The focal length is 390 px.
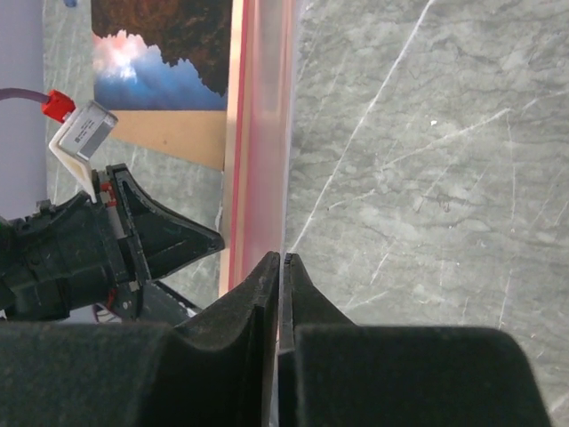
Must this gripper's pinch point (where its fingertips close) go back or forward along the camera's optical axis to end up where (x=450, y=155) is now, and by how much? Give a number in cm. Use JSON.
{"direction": "forward", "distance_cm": 11.0}

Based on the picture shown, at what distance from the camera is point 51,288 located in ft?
1.10

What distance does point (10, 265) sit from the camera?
0.28 metres

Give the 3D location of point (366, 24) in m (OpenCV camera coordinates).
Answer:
(0.062, -0.142, 0.287)

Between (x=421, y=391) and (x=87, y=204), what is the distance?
0.33m

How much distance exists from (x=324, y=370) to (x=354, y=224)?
0.29m

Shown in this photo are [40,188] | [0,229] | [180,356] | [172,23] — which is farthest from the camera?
[40,188]

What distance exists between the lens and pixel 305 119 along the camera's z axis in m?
0.34

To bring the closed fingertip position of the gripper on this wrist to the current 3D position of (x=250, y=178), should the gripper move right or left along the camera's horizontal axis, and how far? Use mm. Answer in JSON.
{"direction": "left", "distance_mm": 32}

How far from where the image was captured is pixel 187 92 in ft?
1.40

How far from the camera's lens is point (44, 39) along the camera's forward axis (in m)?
0.68

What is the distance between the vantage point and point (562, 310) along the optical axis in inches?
8.91

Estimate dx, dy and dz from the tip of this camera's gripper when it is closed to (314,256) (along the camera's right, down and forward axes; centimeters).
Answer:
(2.8, 2.0, 19.6)

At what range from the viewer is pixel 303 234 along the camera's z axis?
351mm

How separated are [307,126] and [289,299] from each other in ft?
0.85

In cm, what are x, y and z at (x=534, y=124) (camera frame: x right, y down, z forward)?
(15.0, -5.3, 22.4)

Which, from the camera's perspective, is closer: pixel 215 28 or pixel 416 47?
pixel 416 47

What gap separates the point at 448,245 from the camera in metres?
0.27

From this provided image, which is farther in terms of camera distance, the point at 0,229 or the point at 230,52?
the point at 230,52

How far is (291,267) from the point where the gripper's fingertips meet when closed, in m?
0.03

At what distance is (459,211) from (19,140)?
77.3cm

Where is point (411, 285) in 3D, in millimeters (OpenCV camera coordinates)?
(96, 54, 288)

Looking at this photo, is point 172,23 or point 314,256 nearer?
point 314,256

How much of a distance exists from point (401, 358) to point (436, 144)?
259 millimetres

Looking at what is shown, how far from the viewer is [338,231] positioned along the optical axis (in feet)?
1.07

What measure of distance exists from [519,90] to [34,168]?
2.671ft

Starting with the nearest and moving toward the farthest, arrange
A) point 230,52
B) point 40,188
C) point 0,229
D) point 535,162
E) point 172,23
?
point 535,162 < point 0,229 < point 230,52 < point 172,23 < point 40,188
